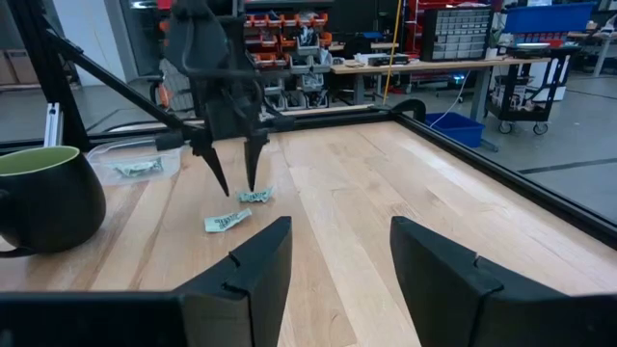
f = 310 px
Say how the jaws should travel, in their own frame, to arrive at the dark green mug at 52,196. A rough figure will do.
The hand-frame displacement from the fingertips to the dark green mug at 52,196 is 28 centimeters to the left, 8 centimeters down and 20 centimeters forward.
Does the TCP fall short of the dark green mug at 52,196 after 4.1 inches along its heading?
yes
